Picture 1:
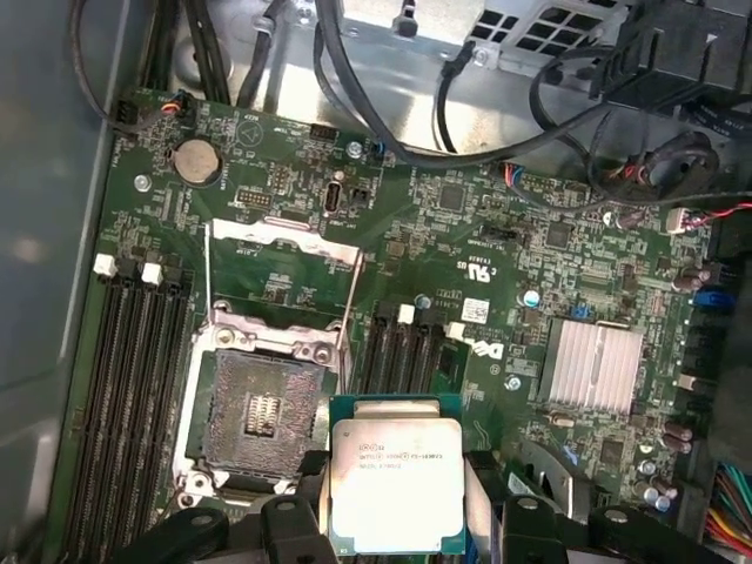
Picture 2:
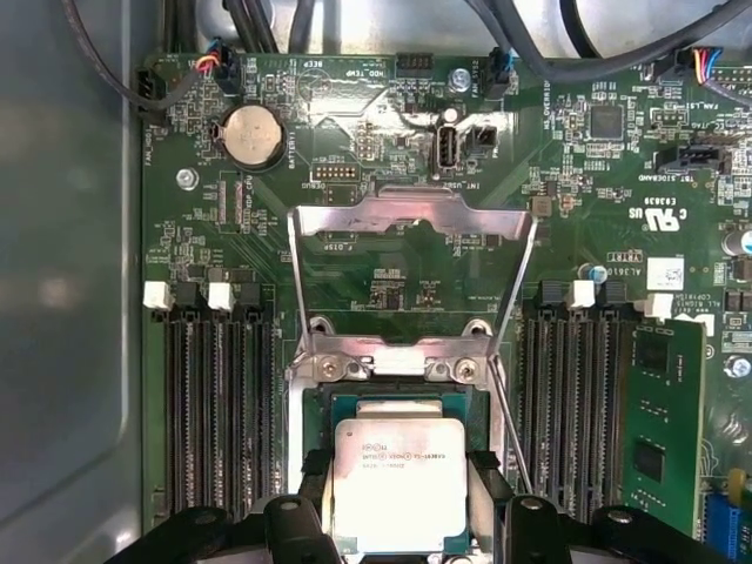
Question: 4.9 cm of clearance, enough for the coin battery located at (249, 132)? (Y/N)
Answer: Y.

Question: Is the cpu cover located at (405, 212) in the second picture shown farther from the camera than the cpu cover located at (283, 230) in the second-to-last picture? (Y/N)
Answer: N.

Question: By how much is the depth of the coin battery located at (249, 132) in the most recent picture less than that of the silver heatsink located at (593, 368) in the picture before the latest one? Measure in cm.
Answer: 7.4 cm.

